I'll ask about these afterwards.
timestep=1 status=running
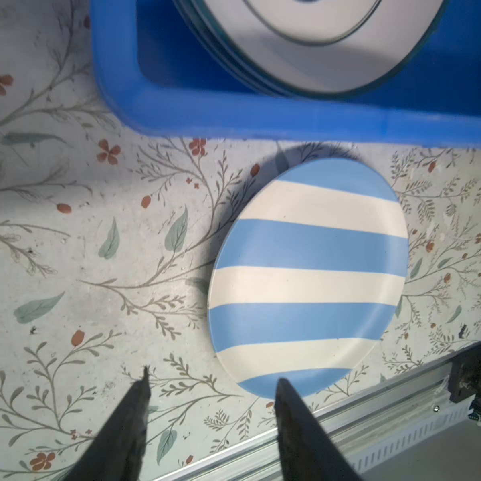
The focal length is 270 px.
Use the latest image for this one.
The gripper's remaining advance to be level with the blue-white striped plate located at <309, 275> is 133 mm.
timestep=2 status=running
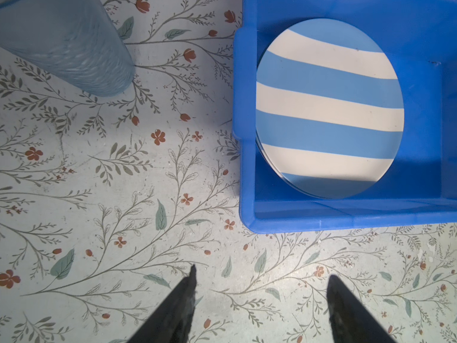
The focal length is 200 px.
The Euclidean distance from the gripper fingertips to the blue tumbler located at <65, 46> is 197 mm.
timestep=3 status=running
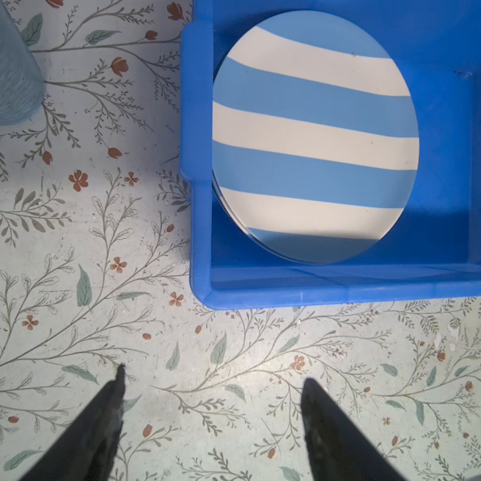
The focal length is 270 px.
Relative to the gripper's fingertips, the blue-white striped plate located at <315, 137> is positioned 98 mm right, 57 mm up and 191 mm forward.
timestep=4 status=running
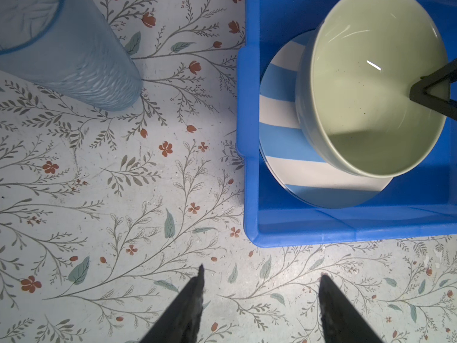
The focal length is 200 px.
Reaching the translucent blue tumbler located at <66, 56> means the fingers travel 124 mm left, 93 mm up and 89 mm forward.
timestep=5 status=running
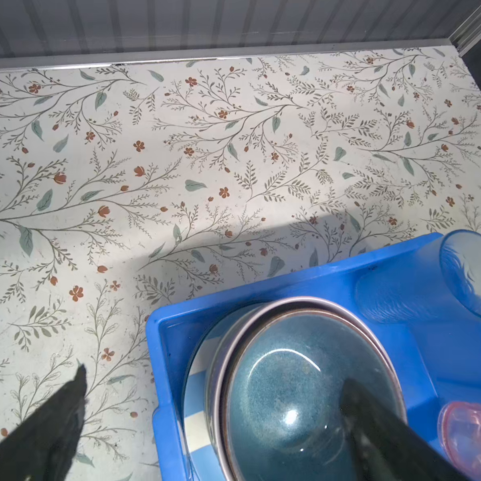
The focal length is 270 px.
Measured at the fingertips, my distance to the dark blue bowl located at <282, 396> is 184 mm.
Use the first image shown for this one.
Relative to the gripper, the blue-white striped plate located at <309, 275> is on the right.
